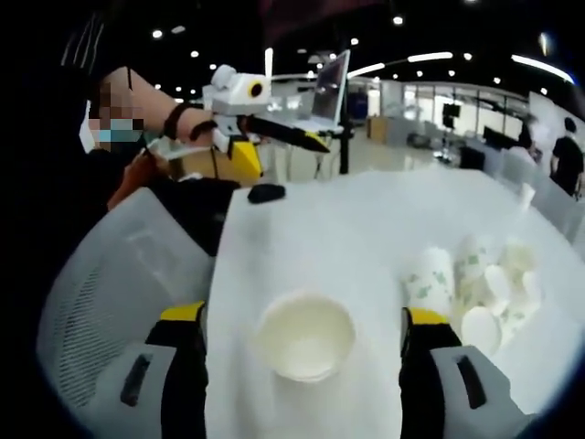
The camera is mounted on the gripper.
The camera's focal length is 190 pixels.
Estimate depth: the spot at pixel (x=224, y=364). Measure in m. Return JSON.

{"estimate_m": 0.161}

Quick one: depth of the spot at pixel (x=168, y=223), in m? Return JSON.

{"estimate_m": 0.250}

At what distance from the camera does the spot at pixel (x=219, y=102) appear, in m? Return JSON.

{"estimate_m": 0.210}

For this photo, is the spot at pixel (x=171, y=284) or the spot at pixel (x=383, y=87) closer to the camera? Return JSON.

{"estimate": "spot at pixel (x=171, y=284)"}

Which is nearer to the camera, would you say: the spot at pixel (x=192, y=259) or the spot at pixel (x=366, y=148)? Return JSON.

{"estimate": "spot at pixel (x=192, y=259)"}

